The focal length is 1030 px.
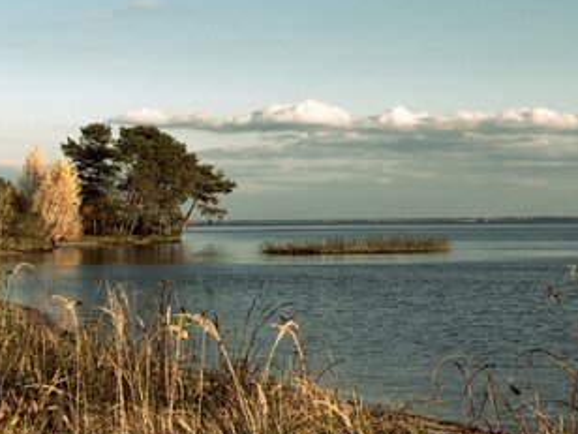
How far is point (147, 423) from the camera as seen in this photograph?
5879 mm

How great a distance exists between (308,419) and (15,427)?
6.18 ft

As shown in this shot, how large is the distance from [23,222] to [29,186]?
31.1ft

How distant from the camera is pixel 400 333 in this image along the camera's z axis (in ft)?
78.5

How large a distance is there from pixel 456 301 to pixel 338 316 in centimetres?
722

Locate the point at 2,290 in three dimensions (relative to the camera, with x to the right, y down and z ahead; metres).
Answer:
(-7.42, 1.89, 27.11)

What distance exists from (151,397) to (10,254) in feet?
194

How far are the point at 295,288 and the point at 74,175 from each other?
43.6m

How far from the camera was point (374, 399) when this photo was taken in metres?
14.3

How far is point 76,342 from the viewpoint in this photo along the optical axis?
971cm

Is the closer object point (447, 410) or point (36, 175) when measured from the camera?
point (447, 410)

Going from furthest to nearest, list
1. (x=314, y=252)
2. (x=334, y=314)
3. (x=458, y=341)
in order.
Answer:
1. (x=314, y=252)
2. (x=334, y=314)
3. (x=458, y=341)

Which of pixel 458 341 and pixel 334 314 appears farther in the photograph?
pixel 334 314

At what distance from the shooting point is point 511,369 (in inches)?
662

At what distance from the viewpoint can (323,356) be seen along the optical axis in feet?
60.2

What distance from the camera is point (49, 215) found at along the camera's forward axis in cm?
7735

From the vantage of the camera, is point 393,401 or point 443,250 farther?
point 443,250

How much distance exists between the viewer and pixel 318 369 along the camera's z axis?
16.2m

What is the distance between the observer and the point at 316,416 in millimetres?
6385

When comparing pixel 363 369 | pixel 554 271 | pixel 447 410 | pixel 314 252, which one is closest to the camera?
pixel 447 410

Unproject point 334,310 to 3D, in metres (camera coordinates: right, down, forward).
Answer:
(1.31, 2.65, 29.34)

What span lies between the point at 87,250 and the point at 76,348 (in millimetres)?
66907

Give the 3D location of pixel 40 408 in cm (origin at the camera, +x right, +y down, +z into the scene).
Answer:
(-162, 125, 685)
